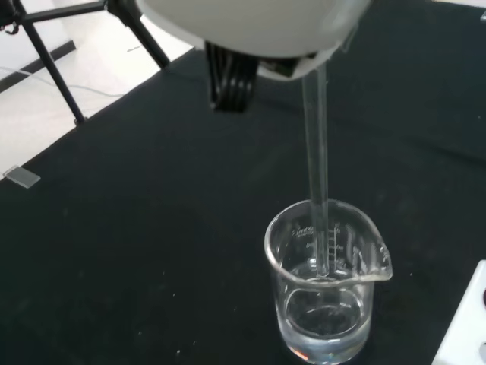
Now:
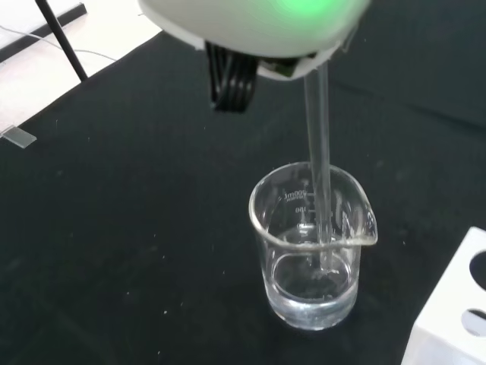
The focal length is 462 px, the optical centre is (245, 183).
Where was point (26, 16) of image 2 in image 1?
[14, 52]
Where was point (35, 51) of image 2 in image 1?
[25, 87]
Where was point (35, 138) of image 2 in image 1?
[39, 178]
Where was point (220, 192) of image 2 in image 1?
[227, 228]
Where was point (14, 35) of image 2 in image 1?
[3, 72]
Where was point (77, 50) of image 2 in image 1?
[70, 86]
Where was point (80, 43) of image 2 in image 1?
[73, 79]
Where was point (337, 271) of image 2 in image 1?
[350, 306]
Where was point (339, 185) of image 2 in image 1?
[350, 221]
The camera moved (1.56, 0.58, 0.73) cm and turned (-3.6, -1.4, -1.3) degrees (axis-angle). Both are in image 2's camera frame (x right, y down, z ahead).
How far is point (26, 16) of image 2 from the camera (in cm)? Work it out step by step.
In image 1: (14, 52)
Lens distortion: small
Without the rotation = (14, 52) rotated by (3.6, 1.4, 1.3) degrees = (27, 17)
Disparity in x = 27 - 26 = 1 px, too small to triangulate
Depth ≈ 225.1 cm
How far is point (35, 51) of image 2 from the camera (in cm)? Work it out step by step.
In image 1: (25, 87)
Lens distortion: small
Without the rotation = (25, 87) rotated by (3.6, 1.4, 1.3) degrees = (38, 53)
Disparity in x = 38 - 35 = 3 px, too small to triangulate
Depth ≈ 217.3 cm
